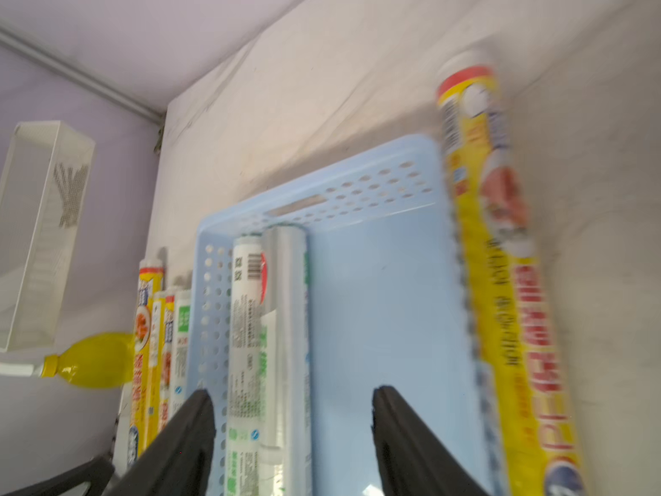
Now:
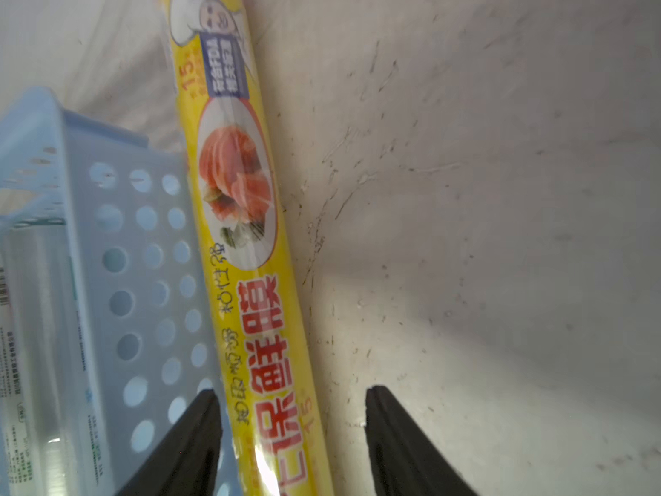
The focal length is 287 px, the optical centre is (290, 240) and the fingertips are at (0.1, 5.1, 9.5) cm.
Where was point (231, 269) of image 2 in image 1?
[507, 256]
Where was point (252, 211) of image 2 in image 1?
[520, 219]
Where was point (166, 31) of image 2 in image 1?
[452, 108]
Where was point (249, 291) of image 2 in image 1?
[523, 272]
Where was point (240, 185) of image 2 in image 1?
[511, 203]
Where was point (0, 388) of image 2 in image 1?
[237, 340]
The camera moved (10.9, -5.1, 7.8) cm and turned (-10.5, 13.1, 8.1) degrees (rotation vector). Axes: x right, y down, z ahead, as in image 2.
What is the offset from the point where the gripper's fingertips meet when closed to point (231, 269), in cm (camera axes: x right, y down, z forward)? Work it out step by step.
In image 1: (507, 256)
Lens distortion: small
With the camera's turn undone = (507, 256) rotated by (10.5, -13.1, -8.1) degrees = (417, 181)
Shift in x = 417 - 231 = 186 px
Pixels from centre = 417 - 290 = 127 px
Depth = (focal length × move right - pixels from centre × move ahead) / shift = (287 × 10.9 - 127 × 7.8) / 186 = (3128.3 - 990.6) / 186 = 2137.7 / 186 = 11.5 cm
Right of the camera = (x - centre x) × depth / focal length = (231 - 290) × 11.5 / 287 = -2.4 cm
Down from the camera = (y - centre y) × depth / focal length = (269 - 240) × 11.5 / 287 = 1.2 cm
Offset = (right, down, depth) - fingertips = (-2.4, 1.2, 11.5) - (0.1, 5.1, 9.5) = (-2.5, -3.9, 2.0) cm
Between the fingers? no
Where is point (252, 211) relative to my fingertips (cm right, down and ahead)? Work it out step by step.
In image 1: (520, 219)
Lens distortion: small
With the camera's turn undone = (520, 219) rotated by (10.5, -13.1, -8.1) degrees = (426, 146)
Shift in x = 426 - 252 = 174 px
Pixels from centre = 426 - 290 = 136 px
Depth = (focal length × move right - pixels from centre × move ahead) / shift = (287 × 10.9 - 136 × 7.8) / 174 = (3128.3 - 1060.8) / 174 = 2067.5 / 174 = 11.9 cm
Right of the camera = (x - centre x) × depth / focal length = (252 - 290) × 11.9 / 287 = -1.6 cm
Down from the camera = (y - centre y) × depth / focal length = (211 - 240) × 11.9 / 287 = -1.2 cm
Offset = (right, down, depth) - fingertips = (-1.6, -1.2, 11.9) - (0.1, 5.1, 9.5) = (-1.7, -6.3, 2.4) cm
Between the fingers? no
